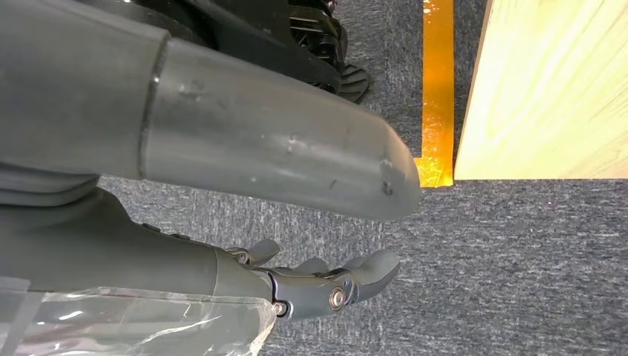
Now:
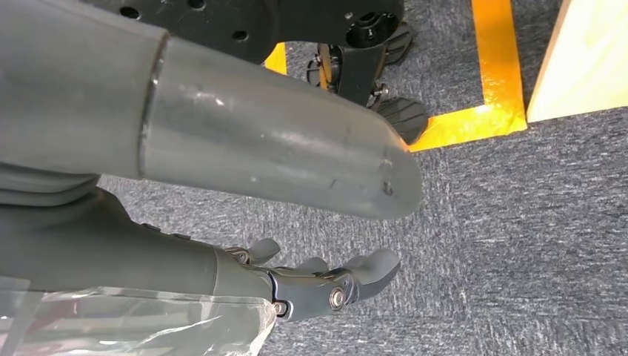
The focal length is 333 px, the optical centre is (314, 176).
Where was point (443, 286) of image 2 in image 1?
[364, 317]
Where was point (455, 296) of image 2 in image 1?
[373, 328]
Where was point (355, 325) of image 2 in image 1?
[280, 345]
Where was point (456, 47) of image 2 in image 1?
[405, 101]
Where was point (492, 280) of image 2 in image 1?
[406, 317]
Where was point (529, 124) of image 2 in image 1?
[455, 181]
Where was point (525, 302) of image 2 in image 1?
[431, 339]
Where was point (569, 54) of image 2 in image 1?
[477, 137]
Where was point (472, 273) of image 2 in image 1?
[391, 308]
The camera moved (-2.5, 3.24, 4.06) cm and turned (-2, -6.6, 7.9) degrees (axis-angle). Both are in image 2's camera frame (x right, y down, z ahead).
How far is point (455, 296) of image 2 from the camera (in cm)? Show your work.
Same point in image 1: (373, 328)
Lens distortion: small
Without the rotation = (373, 328) rotated by (2, 6.6, -7.9) degrees = (432, 306)
Parallax in x = 432 − 455 = -23 px
Pixels from centre = 432 − 314 = 118 px
Depth = (focal length × move right − pixels from centre × move ahead) ÷ parallax = (333 × (-2.5) − 118 × 4.06) ÷ (-23) = (-832.5 − 479.08) ÷ (-23) = -1311.58 ÷ (-23) = 57.0 cm
